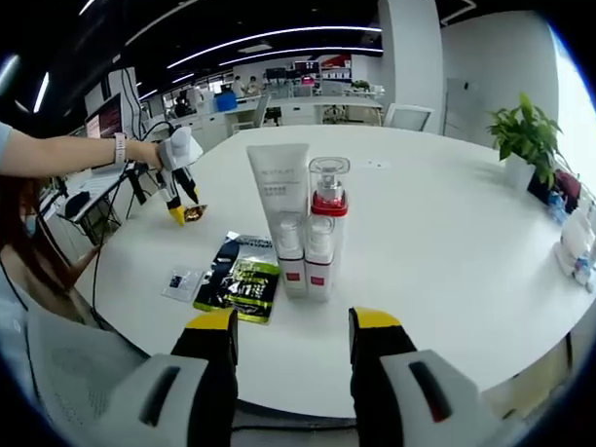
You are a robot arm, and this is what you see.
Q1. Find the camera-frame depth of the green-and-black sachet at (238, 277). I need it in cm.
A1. 28.8 centimetres

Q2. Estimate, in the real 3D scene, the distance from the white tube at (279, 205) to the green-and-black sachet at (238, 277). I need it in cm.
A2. 14.4 centimetres

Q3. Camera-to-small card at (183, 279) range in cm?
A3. 29.3 centimetres

